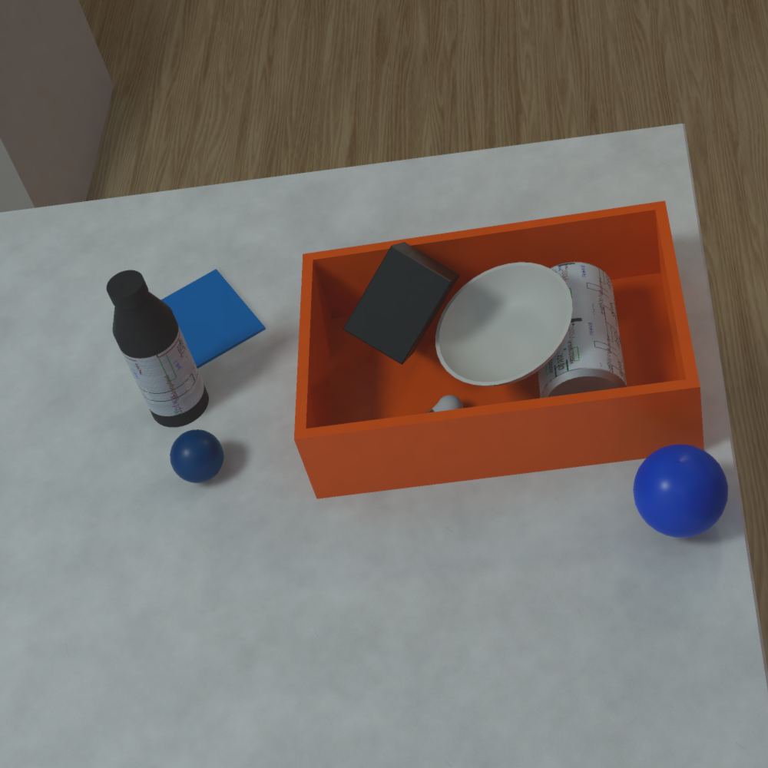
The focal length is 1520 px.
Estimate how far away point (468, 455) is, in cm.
114.6
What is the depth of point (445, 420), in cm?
111.5
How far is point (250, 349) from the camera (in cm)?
130.9
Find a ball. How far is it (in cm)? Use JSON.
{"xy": [196, 456], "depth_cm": 119.0}
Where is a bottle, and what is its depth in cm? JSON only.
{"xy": [156, 352], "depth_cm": 120.0}
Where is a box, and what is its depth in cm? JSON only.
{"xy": [401, 302], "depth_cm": 115.7}
